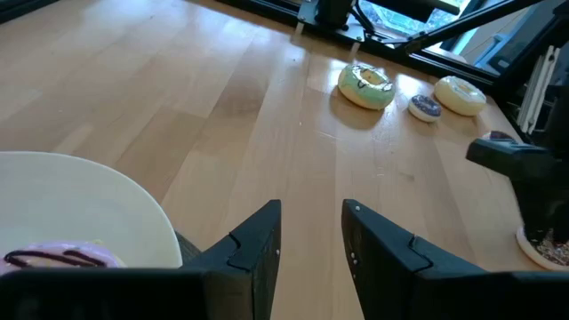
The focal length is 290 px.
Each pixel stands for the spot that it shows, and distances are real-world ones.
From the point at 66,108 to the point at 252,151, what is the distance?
168mm

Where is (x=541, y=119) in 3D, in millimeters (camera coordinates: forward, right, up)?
(514, 461, 79)

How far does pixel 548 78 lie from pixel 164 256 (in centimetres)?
64.3

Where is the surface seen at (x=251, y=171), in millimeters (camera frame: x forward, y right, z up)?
(262, -32, -7)

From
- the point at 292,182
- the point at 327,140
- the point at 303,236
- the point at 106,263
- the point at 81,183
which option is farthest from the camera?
the point at 327,140

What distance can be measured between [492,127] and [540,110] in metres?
0.120

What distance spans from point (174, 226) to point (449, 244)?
242mm

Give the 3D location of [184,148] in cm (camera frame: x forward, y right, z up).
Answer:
(25.8, -9.2, 1.4)

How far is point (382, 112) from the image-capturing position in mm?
403

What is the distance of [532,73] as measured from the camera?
509 mm

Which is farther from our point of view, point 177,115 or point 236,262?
point 177,115

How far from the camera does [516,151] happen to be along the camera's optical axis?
220 mm

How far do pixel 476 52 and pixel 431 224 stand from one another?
1.589ft

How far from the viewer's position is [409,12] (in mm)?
753

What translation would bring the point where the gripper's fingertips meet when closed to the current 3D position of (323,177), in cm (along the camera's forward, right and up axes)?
(17.3, 2.5, 0.5)

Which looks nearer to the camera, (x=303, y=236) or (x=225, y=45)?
(x=303, y=236)

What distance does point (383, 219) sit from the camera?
0.280ft

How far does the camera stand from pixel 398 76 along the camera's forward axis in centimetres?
50.2

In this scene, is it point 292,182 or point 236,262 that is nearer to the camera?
point 236,262

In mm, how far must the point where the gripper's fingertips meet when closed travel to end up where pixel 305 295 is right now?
113

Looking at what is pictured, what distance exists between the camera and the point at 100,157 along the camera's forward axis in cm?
22.7

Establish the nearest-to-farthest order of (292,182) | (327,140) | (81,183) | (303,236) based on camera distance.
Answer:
(81,183), (303,236), (292,182), (327,140)

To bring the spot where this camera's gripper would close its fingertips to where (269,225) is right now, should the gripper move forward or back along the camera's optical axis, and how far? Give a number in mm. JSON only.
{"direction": "back", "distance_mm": 29}

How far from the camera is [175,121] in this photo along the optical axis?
27.8cm

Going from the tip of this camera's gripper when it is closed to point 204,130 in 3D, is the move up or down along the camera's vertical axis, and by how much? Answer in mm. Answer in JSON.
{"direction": "up", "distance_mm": 51}

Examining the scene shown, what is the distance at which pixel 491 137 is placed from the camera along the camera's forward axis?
1.327ft

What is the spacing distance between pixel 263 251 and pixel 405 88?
47.9cm
